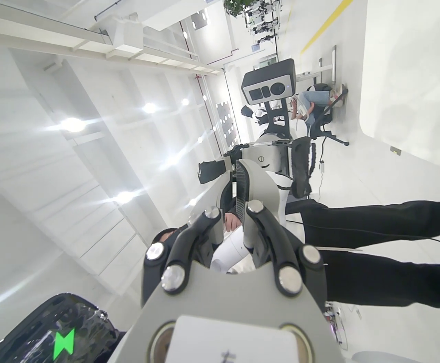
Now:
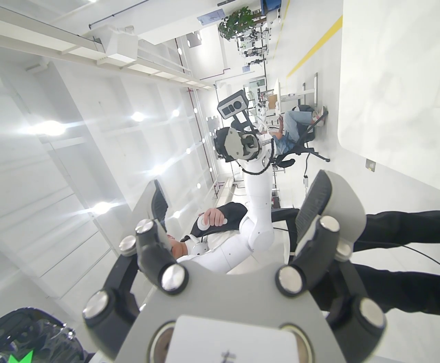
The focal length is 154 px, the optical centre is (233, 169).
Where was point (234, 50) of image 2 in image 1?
[242, 27]
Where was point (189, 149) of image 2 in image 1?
[201, 138]
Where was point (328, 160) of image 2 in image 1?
[346, 143]
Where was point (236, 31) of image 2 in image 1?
[243, 6]
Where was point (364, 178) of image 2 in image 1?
[388, 163]
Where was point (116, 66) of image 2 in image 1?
[124, 58]
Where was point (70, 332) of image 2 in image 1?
[102, 314]
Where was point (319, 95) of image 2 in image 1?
[338, 71]
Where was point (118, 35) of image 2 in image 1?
[123, 25]
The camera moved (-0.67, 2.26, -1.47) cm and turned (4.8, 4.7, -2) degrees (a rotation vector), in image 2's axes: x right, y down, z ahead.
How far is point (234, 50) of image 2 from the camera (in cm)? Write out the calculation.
Same point in image 1: (242, 27)
Lens distortion: small
Without the rotation = (242, 27) rotated by (-4.8, -4.7, 2) degrees = (234, 50)
Disparity in x = 234 - 234 = 0 px, too small to triangulate
Estimated depth ≈ 632.3 cm
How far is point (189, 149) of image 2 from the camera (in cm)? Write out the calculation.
Same point in image 1: (201, 138)
Lens distortion: small
Without the rotation = (201, 138) rotated by (-4.8, -4.7, 2) degrees = (189, 149)
Disparity in x = 189 - 189 = 0 px, too small to triangulate
Estimated depth ≈ 677.6 cm
